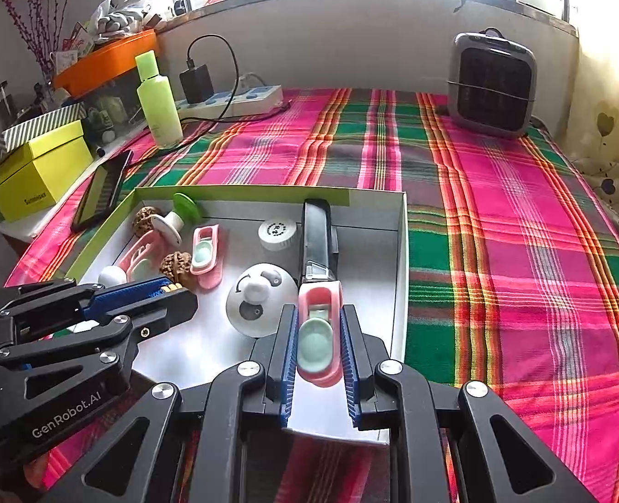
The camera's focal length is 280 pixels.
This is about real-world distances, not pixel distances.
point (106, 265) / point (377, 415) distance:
245 millimetres
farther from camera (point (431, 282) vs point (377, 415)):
point (431, 282)
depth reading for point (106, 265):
205 millimetres
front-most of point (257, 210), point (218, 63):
point (257, 210)
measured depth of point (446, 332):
143 millimetres
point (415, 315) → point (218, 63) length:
644 millimetres
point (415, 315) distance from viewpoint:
154 millimetres
